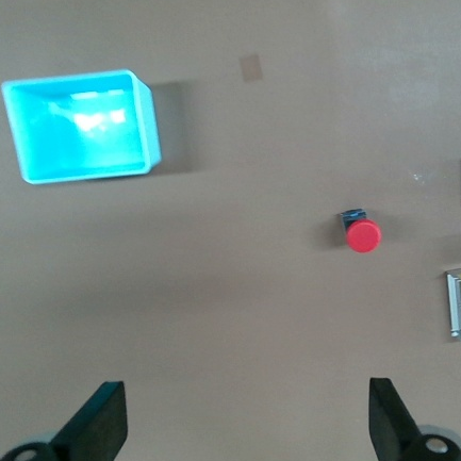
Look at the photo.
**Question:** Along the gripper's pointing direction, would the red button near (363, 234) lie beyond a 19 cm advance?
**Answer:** yes

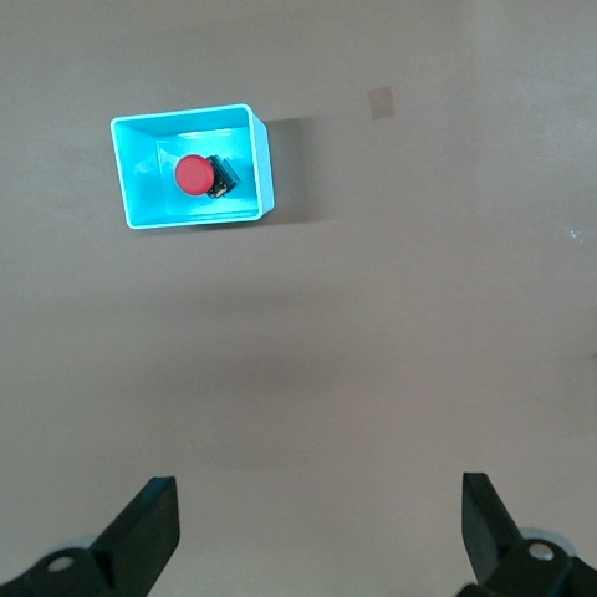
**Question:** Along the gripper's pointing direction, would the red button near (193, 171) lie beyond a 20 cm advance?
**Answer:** yes

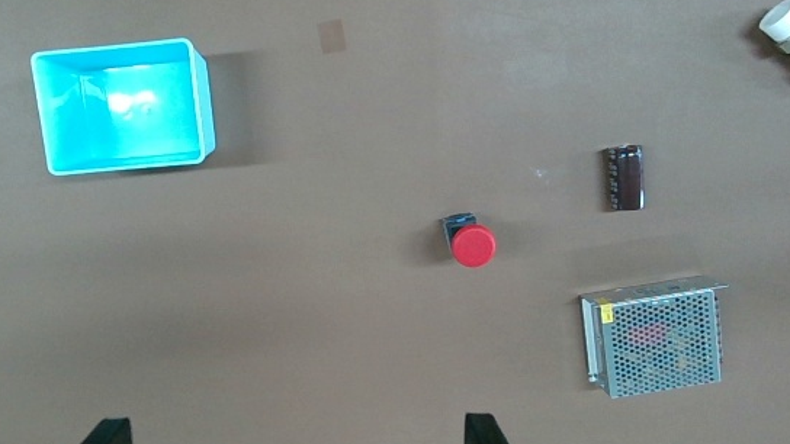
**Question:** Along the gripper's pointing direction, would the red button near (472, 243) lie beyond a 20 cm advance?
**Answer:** yes

